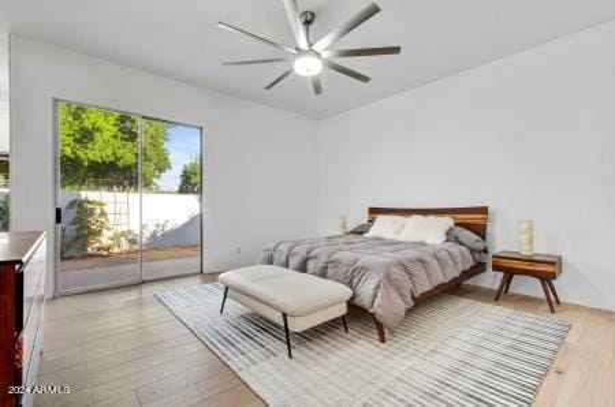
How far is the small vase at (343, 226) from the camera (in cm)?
503.9
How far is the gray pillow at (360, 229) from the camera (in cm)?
483.2
